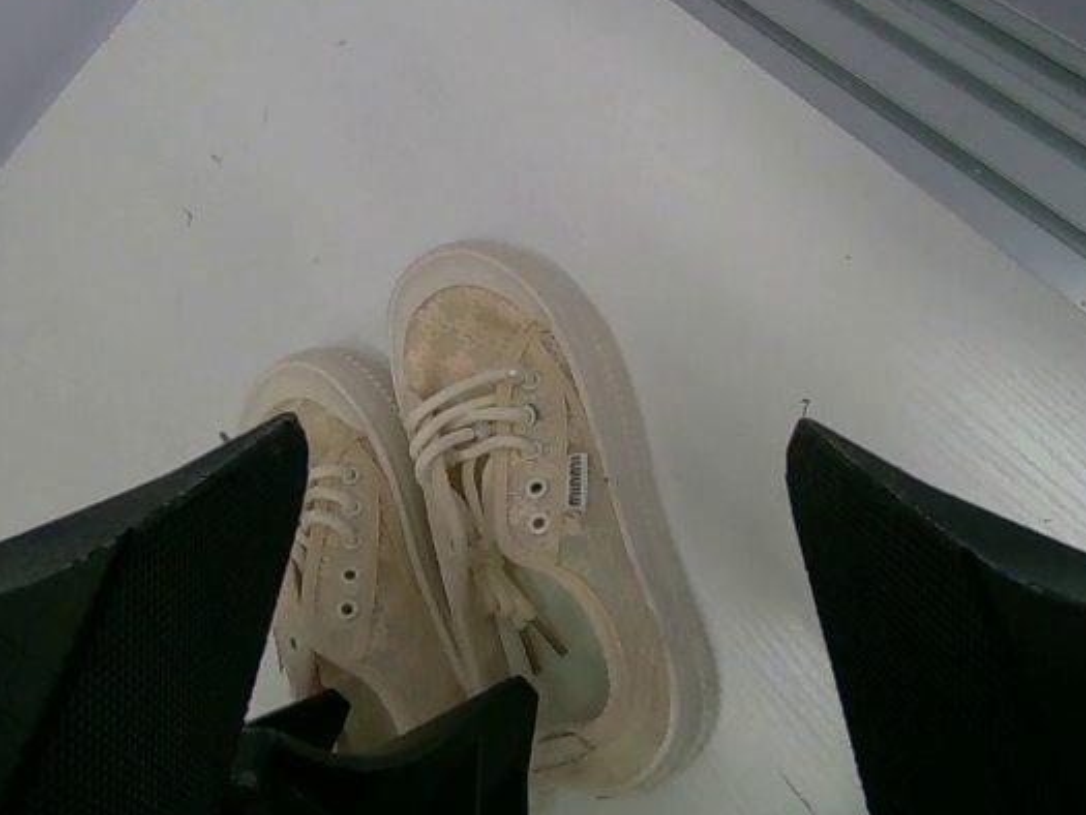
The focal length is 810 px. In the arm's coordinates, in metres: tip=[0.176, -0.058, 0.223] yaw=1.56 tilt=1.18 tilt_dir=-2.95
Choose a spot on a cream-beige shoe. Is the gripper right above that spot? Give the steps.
Cream-beige shoe: pixel (565, 584)
Where the gripper would land: (766, 499)
Offset right in the image ~ -0.058 m
Offset up in the image ~ -0.033 m
Image right, in the arm's axes = (cos(yaw), sin(yaw)) = (cos(1.56), sin(1.56)) = (0.011, 1.000)
Image up, in the arm's axes = (-sin(yaw), cos(yaw)) = (-1.000, 0.011)
Move = offset right * image right + offset up * image up = -0.058 * (0.011, 1.000) + (-0.033) * (-1.000, 0.011) = (0.032, -0.058) m
Goal = tip + move = (0.176, -0.058) + (0.032, -0.058) = (0.208, -0.116) m
Length of the move = sqrt(0.032**2 + (-0.058)**2) = 0.066 m
Lined up (within 0.02 m)? 0.066 >= 0.02, so no
